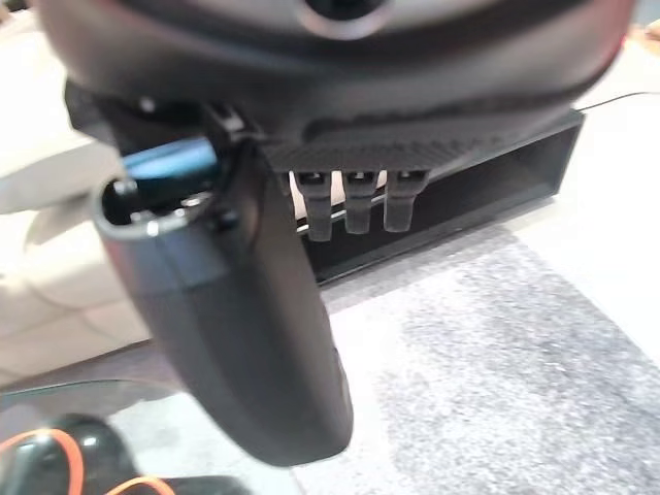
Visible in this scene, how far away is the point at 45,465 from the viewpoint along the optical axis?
0.291m

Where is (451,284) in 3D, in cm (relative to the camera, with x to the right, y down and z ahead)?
(25.3, 5.5, 64.0)

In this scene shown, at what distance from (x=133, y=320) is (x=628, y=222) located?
3.277 feet

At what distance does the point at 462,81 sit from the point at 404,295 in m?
0.630

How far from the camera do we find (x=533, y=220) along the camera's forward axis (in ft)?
2.238

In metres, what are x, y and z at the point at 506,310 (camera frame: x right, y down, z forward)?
(0.331, 0.099, 0.575)

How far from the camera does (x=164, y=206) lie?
6.2 cm

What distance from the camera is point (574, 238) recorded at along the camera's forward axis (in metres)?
0.627

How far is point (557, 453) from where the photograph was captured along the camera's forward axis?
430mm

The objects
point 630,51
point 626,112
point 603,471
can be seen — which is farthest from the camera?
point 630,51

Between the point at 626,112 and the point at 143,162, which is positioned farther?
the point at 626,112

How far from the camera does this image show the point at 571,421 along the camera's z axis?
44.7 cm

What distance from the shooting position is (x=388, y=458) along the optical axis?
483 mm

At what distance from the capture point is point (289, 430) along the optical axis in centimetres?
8.3

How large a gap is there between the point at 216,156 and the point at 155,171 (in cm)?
1.2

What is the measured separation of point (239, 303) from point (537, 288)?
66.7 cm

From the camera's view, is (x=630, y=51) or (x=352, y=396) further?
(x=630, y=51)

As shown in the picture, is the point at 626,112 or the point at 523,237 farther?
the point at 626,112

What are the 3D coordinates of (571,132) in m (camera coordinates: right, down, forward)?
(0.466, -0.239, 0.593)

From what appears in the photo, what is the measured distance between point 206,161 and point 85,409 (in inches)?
15.71

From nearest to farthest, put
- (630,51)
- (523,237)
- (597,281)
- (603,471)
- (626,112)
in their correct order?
(603,471)
(597,281)
(523,237)
(626,112)
(630,51)

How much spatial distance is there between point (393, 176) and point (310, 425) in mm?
88

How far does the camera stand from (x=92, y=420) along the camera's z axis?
0.320 m
